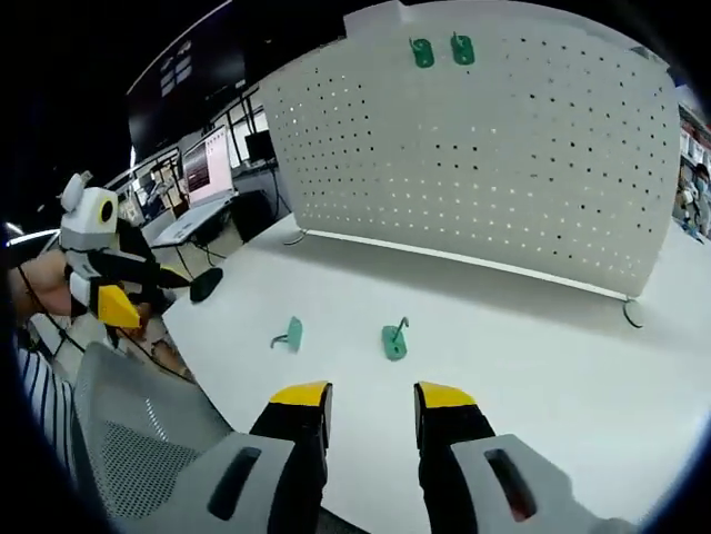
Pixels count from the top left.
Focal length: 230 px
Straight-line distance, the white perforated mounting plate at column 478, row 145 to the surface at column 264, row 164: 2.989 m.
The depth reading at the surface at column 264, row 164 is 2.541 m.
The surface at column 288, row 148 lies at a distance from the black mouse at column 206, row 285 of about 0.332 m.
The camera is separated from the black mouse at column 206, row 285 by 0.412 m.
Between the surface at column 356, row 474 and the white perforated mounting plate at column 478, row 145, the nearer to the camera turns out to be the surface at column 356, row 474.
